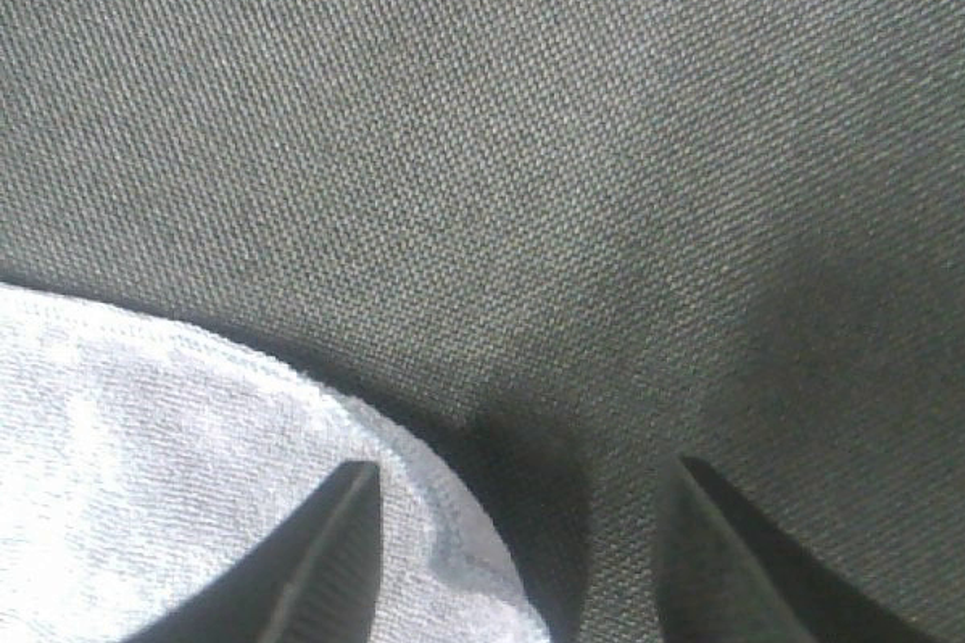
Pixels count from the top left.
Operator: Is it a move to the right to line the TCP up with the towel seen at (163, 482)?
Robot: nope
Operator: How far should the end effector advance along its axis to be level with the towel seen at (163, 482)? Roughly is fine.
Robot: That'd be 5 centimetres.
